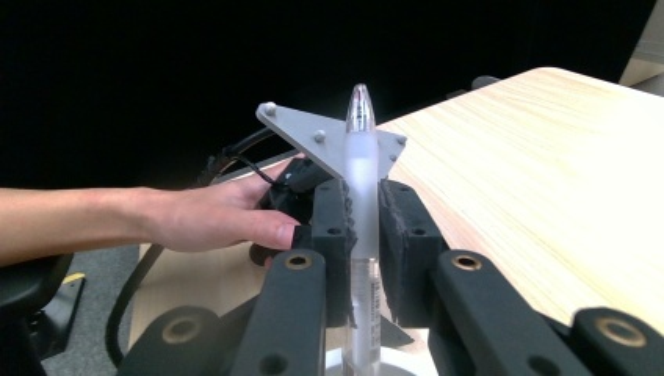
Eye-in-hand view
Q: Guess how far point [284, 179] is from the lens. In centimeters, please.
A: 21 cm from the camera.
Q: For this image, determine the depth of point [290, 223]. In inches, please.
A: Approximately 8 in.
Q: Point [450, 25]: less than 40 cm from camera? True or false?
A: false
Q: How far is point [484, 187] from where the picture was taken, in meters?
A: 0.33 m.
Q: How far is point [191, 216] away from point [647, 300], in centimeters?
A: roughly 30 cm
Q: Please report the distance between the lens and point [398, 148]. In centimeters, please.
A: Estimated at 20 cm.
